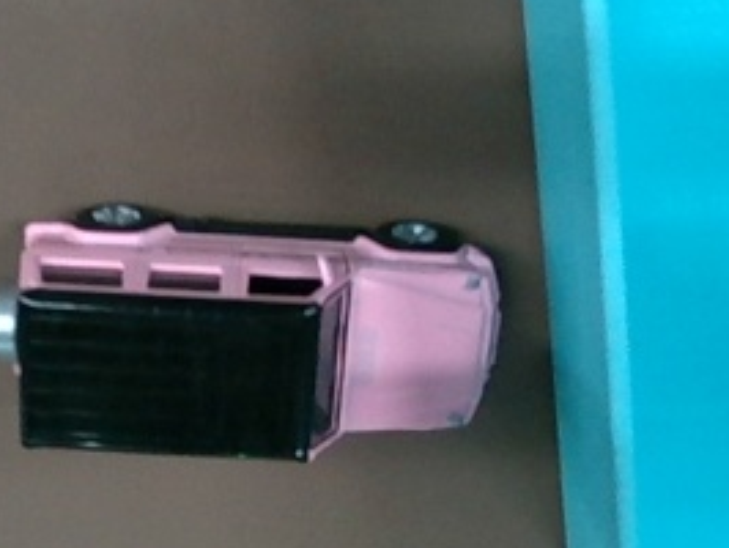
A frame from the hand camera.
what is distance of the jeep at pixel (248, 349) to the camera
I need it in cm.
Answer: 25.2 cm.
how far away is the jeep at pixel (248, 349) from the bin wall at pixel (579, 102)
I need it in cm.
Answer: 9.9 cm.
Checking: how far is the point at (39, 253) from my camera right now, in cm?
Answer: 25.7 cm.
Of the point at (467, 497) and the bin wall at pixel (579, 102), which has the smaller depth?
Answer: The bin wall at pixel (579, 102).
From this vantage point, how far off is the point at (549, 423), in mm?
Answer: 319 mm.
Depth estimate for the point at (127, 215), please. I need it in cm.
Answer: 28.1 cm.
